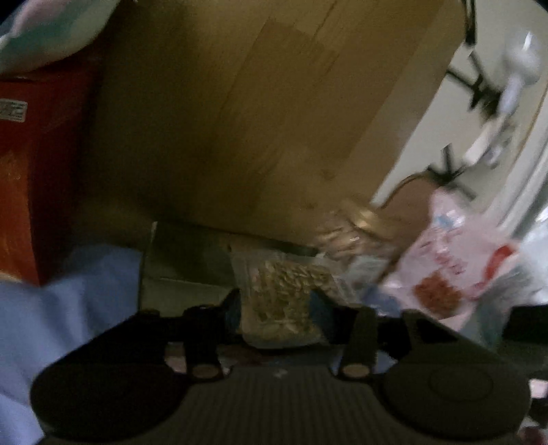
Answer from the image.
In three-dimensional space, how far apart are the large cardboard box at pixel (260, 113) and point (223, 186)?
approximately 9.8 centimetres

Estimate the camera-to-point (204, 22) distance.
approximately 17.2 centimetres

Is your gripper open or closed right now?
It's open, with a clear gap between the two dark fingers.

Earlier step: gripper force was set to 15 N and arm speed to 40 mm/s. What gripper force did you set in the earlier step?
The gripper force was set to 15 N.

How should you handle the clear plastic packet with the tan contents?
Grip it gently so the thin plastic doesn't tear and the contents aren't crushed.

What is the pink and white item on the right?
A shiny pink and white packet

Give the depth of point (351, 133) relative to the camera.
approximately 29.2 centimetres

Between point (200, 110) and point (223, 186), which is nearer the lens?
point (200, 110)

